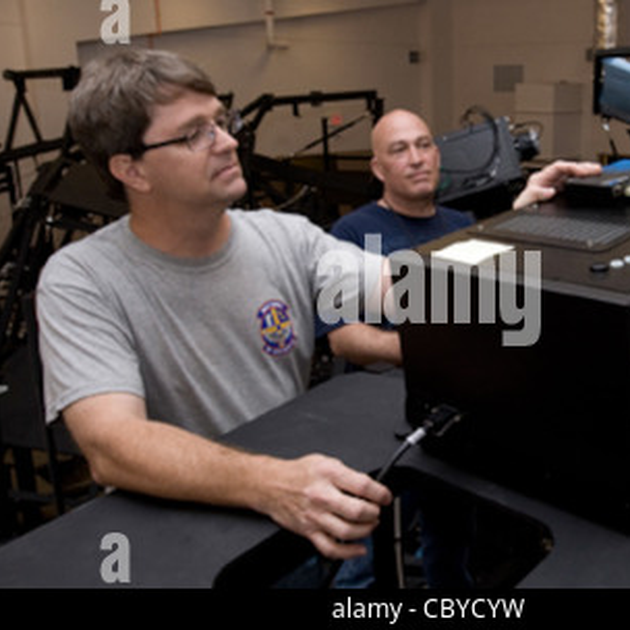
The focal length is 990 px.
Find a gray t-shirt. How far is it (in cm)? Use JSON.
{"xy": [191, 318], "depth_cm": 151.9}
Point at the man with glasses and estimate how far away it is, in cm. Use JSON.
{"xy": [191, 309], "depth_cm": 151.8}
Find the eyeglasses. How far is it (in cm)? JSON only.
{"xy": [202, 133], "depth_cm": 152.2}
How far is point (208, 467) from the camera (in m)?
1.17
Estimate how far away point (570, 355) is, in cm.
102.4
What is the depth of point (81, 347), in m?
1.34
